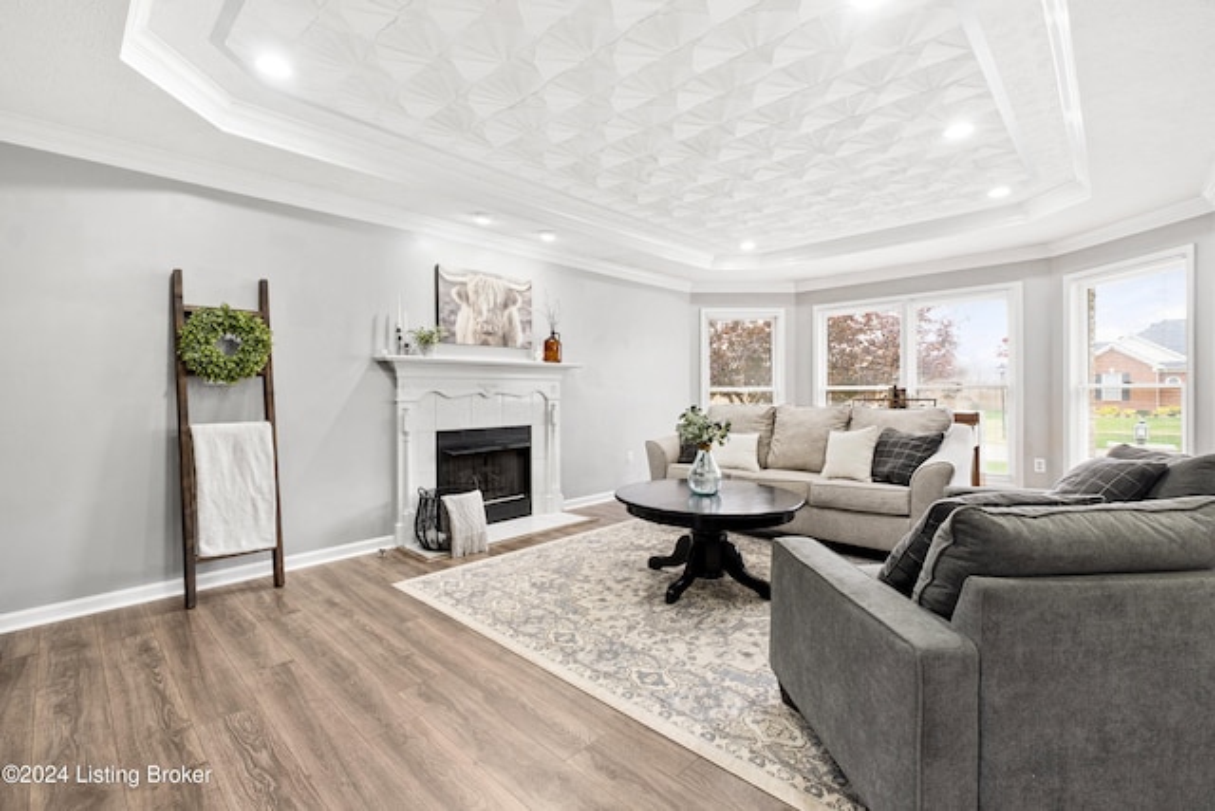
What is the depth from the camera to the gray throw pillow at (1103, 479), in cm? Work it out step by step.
Edges: (1053, 489), (1167, 466)
True size across the line of sight ≈ 39.2 cm
Apparent size = √((1167 − 1053)² + (489 − 466)²) = 116 px
Focal length ≈ 570 px
Depth = focal length × true size ÷ apparent size = 570 × 39.2 ÷ 116 = 192.6 cm
